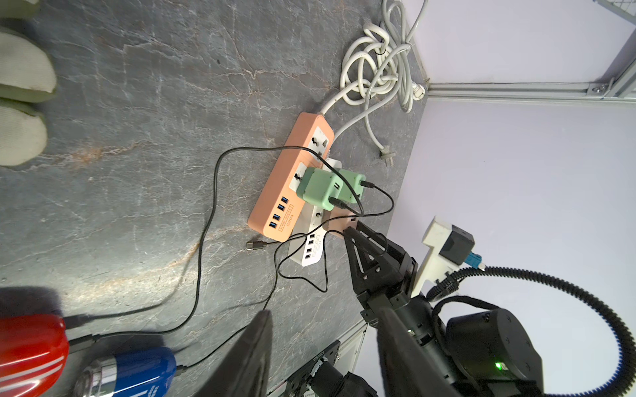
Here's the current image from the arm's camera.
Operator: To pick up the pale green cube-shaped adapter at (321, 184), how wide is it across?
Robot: The span of the pale green cube-shaped adapter at (321, 184) from edge to edge is 51 millimetres.
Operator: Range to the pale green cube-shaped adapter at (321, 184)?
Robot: From the viewpoint of this photo, the pale green cube-shaped adapter at (321, 184) is 267 millimetres away.
